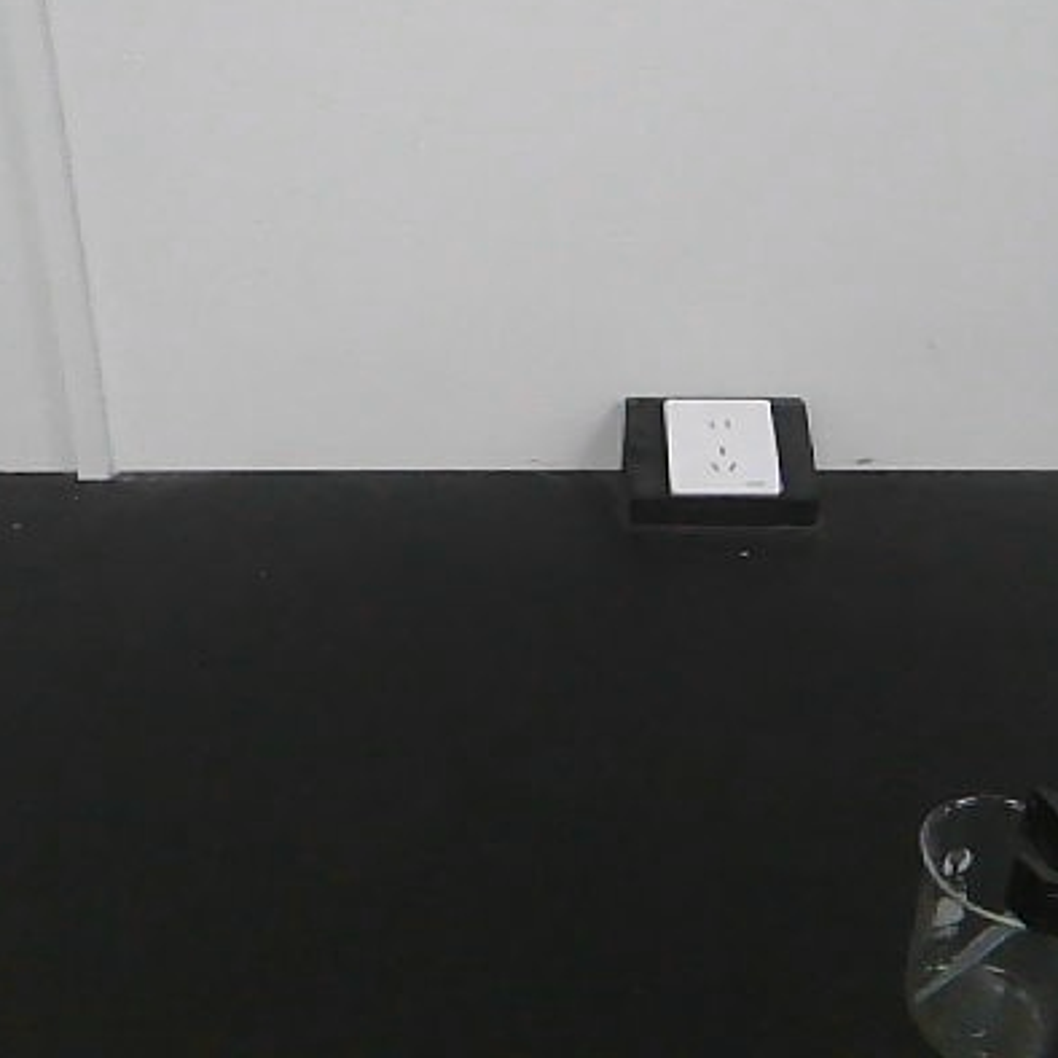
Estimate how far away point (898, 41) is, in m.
0.963
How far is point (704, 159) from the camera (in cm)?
99.6
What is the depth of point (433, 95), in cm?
97.8
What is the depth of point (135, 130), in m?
0.985
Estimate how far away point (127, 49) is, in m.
0.966
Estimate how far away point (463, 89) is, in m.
0.976
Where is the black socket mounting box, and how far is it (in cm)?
(686, 460), 102.6 cm
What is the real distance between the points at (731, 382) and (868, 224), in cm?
16.4
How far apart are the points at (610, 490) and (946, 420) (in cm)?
28.3
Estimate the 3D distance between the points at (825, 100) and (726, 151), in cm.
8.1
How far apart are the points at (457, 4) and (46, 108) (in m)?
0.312
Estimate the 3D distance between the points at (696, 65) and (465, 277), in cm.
23.8
